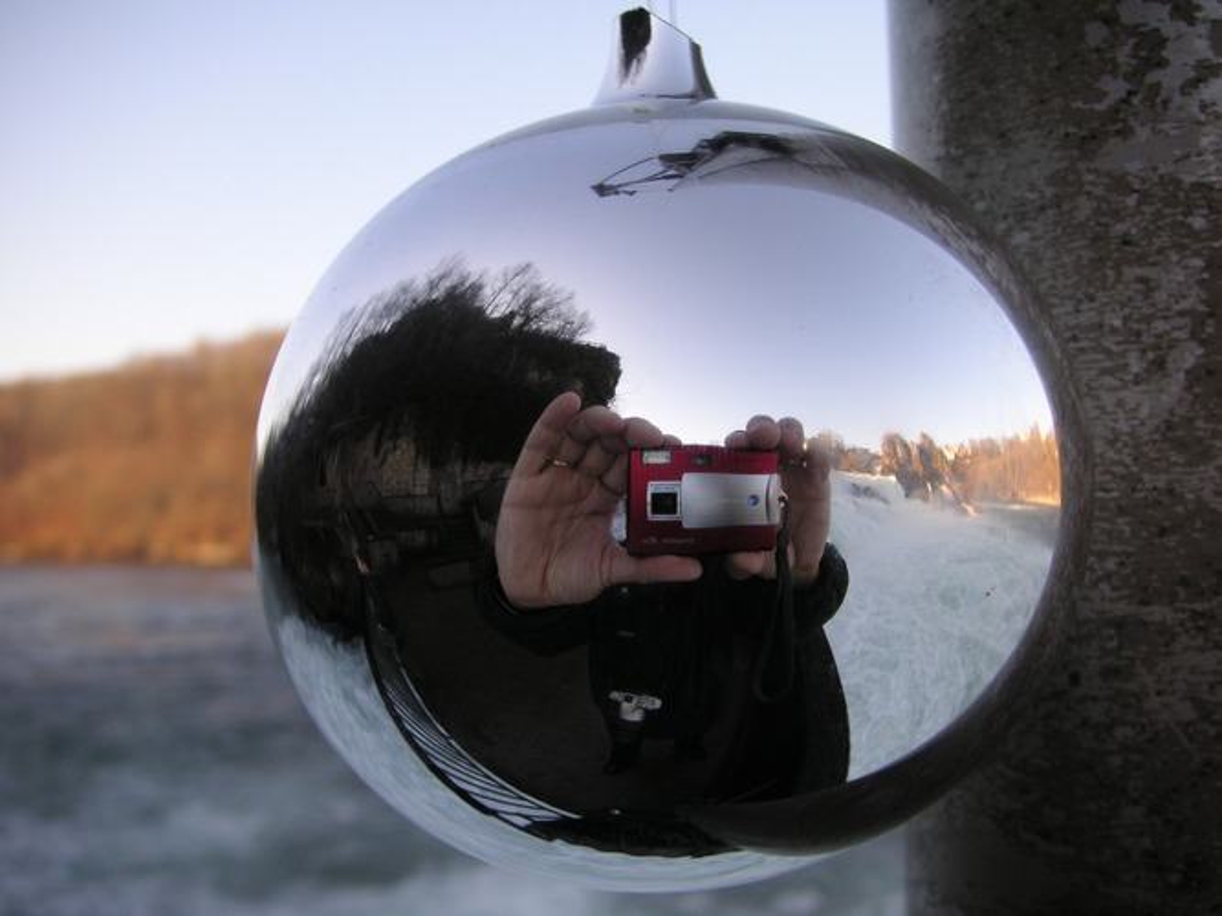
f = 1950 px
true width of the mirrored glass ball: 11.8 cm
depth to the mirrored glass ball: 26.3 cm
